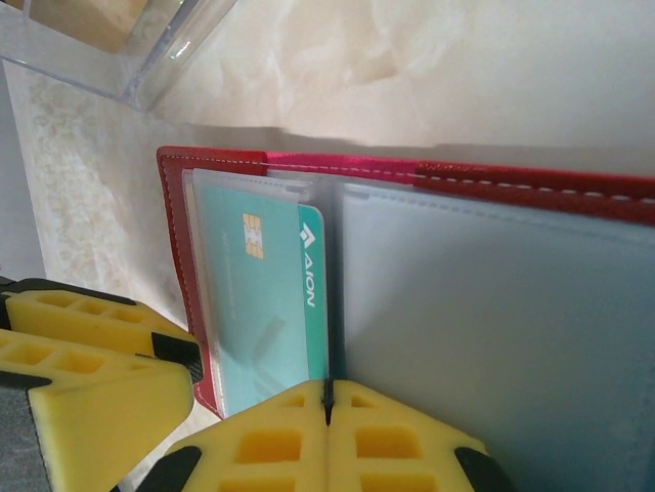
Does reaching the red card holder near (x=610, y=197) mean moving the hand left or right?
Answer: The answer is right.
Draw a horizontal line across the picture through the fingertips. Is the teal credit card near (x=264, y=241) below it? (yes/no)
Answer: No.
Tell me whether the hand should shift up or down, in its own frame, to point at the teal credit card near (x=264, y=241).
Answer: The gripper should go up.
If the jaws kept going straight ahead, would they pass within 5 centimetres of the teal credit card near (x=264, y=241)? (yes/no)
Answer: yes
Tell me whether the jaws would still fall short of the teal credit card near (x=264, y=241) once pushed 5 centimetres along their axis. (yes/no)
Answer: no
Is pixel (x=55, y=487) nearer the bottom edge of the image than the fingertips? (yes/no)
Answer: Yes.
